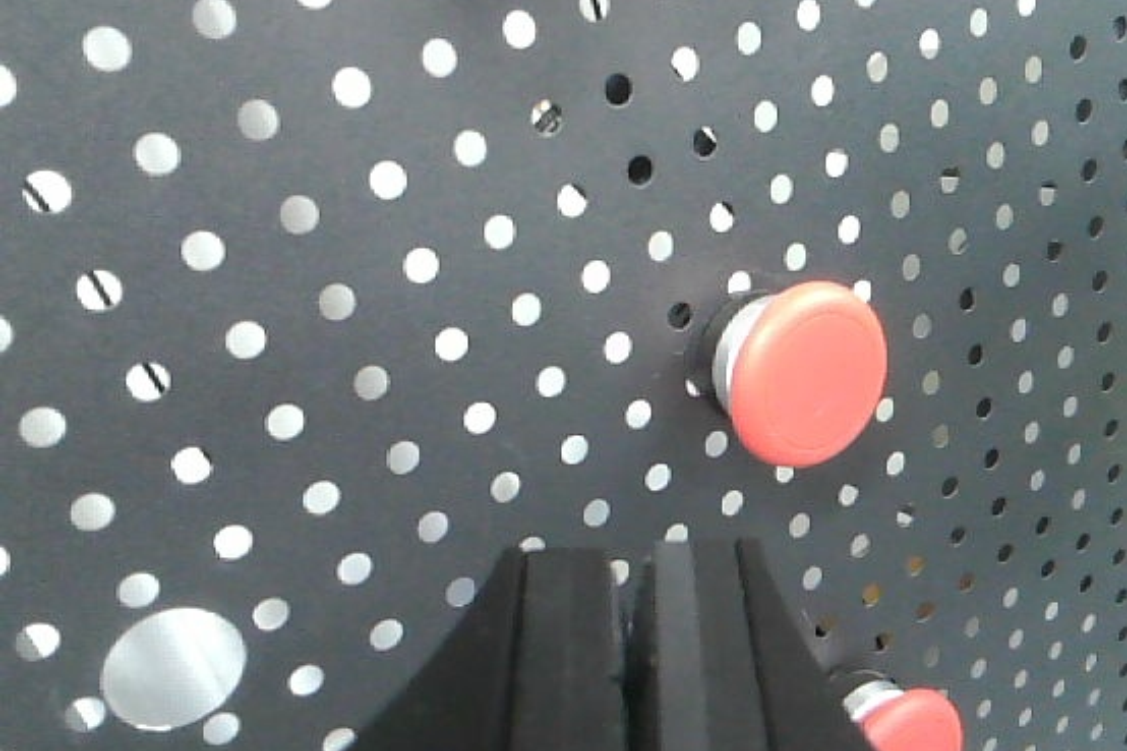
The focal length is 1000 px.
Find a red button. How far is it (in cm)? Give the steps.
Pixel: (806, 381)
Endpoints: (766, 461), (851, 292)
Size in pixels = √((851 - 766)² + (461 - 292)²) = 189 px
Actual size ≈ 3.9 cm
Depth = focal length × actual size / size in pixels = 1000 × 3.9 / 189 = 20.6 cm
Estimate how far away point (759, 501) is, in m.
0.246
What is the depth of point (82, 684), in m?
0.178
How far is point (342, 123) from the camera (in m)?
0.176
